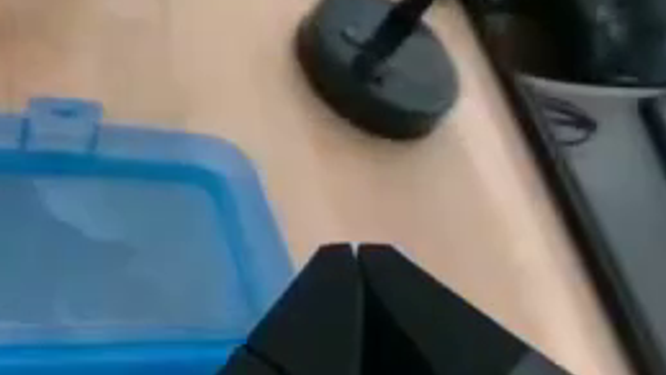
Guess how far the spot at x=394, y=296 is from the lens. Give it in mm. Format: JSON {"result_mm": 87}
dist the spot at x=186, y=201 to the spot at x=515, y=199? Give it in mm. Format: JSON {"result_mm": 268}
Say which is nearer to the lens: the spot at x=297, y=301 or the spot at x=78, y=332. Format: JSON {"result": "spot at x=297, y=301"}
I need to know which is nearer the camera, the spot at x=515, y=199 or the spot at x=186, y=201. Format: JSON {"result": "spot at x=186, y=201"}
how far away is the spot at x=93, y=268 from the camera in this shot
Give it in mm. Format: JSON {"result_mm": 406}
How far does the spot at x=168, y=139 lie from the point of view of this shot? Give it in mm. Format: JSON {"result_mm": 458}
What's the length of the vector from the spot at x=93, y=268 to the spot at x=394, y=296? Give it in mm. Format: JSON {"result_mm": 343}
